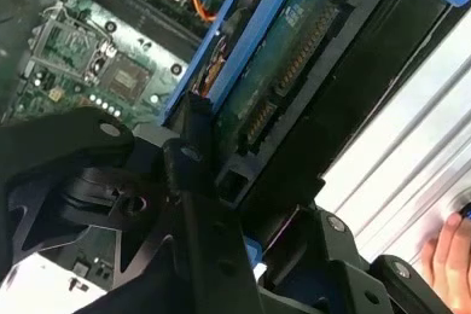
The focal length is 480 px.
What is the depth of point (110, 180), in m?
0.109
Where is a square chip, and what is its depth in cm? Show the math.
Position in the image: (124, 76)
Endpoints: (106, 66), (143, 90)
Span in the image = sqrt((143 - 106)^2 + (90 - 66)^2) = 44 px
Actual span ≈ 4.3 cm
Depth = focal length * actual span / span in the image = 480 * 4.3 / 44 = 46.9 cm
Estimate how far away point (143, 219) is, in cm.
10.9
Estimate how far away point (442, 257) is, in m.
0.516
